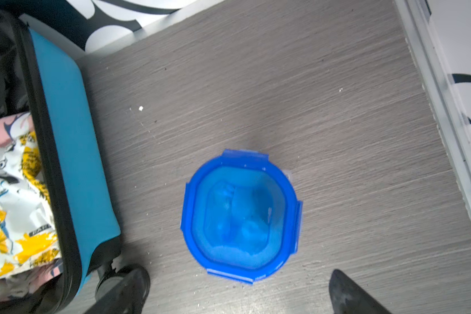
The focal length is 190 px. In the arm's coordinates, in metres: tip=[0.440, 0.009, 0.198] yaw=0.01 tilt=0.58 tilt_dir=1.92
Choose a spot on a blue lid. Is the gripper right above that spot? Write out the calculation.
Blue lid: pixel (240, 216)
Going straight down, the gripper lands at: (249, 251)
Offset right in the image ≈ -0.007 m
Offset up in the image ≈ 0.022 m
Image right, in the arm's axes = (cos(yaw), sin(yaw)) = (cos(0.01), sin(0.01)) = (1.000, 0.010)
Image up, in the arm's axes = (-sin(yaw), cos(yaw)) = (-0.010, 1.000)
Move = offset right * image right + offset up * image up = -0.007 * (1.000, 0.010) + 0.022 * (-0.010, 1.000) = (-0.007, 0.022) m
Target = tip + move = (0.440, 0.009) + (-0.007, 0.022) = (0.433, 0.031) m
Length of the move = sqrt((-0.007)^2 + 0.022^2) = 0.023 m
Lined up (within 0.02 m)? 0.023 >= 0.02, so no
